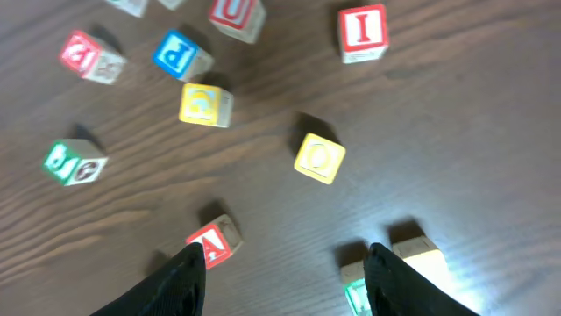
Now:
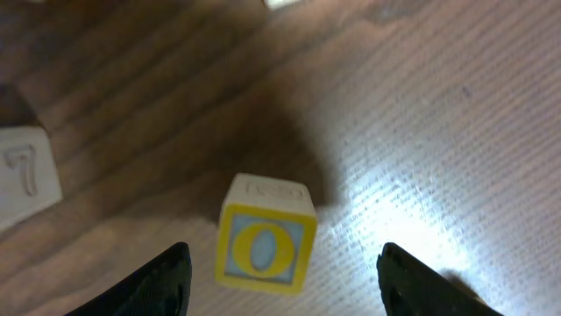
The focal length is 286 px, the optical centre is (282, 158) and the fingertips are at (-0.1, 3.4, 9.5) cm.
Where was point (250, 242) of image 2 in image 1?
[313, 153]
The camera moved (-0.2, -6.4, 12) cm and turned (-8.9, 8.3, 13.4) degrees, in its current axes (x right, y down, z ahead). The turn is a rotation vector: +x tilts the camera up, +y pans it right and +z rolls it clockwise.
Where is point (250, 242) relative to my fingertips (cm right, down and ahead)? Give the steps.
In image 1: (313, 153)
Lens distortion: small
Without the rotation = (313, 153) rotated by (8.9, -8.3, -13.4) degrees = (265, 106)
Parallax in y = 106 - 242 = -136 px
Pixels from centre = 106 - 158 = -52 px
Depth = (focal length * move down - pixels from centre * move ahead) / parallax = (286 * (-6.4) - (-52) * 12) / (-136) = (-1830.4 - (-624)) / (-136) = -1206.4 / (-136) = 8.9 cm
Right of the camera = (x - centre x) * depth / focal length = (250 - 282) * 8.9 / 286 = -1.0 cm
Down from the camera = (y - centre y) * depth / focal length = (242 - 158) * 8.9 / 286 = 2.6 cm
Offset = (right, down, depth) - fingertips = (-1.0, 2.6, 8.9) - (-0.1, 3.4, 9.5) = (-0.9, -0.8, -0.6) cm
Would closing now pinch that exact spot? yes
